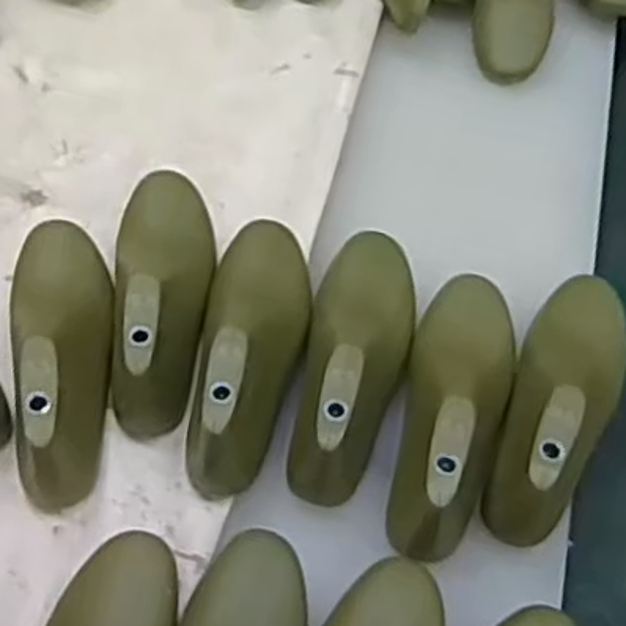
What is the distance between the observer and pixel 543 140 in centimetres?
86.6

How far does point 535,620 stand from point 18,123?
603 mm

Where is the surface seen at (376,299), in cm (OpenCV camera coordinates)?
(4.8, -0.9, 69.9)

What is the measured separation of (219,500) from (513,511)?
0.639 ft

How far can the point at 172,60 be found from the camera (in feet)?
2.955

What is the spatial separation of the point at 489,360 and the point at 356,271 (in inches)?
4.83

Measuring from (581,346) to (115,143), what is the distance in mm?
437

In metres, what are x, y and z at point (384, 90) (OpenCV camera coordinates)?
(0.066, -0.207, 0.879)

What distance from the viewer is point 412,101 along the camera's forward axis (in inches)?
34.46

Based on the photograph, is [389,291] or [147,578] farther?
[389,291]

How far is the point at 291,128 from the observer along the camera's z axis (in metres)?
0.844

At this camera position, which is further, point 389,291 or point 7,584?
point 389,291

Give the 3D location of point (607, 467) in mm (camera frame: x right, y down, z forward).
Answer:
(231, 122, 726)

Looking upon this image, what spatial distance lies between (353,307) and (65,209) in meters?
0.264

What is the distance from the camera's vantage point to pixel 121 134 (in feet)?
2.722

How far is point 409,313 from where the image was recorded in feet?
2.308

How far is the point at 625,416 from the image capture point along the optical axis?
0.763 meters

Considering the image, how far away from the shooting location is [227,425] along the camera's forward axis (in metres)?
0.572

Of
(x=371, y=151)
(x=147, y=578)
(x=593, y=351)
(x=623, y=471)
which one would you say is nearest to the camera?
(x=147, y=578)

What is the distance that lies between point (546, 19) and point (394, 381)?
1.498 feet

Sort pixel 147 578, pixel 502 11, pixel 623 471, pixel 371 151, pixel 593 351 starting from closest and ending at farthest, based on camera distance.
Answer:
1. pixel 147 578
2. pixel 593 351
3. pixel 623 471
4. pixel 371 151
5. pixel 502 11

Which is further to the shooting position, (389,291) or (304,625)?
(389,291)

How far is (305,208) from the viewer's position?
789mm
